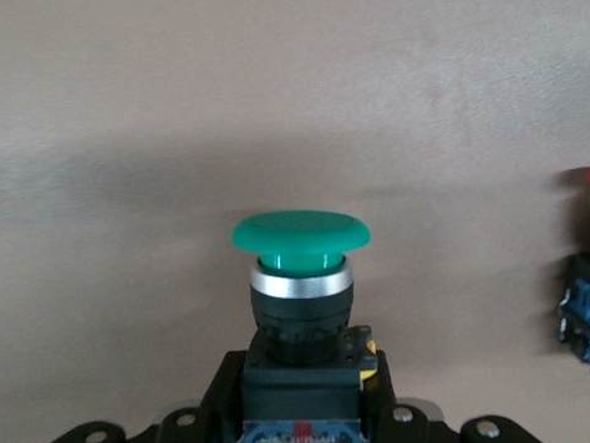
the green-capped button seen at (301, 243) actual length: 3.5 cm
the green-capped button seen at (301, 243) camera depth: 12.6 cm
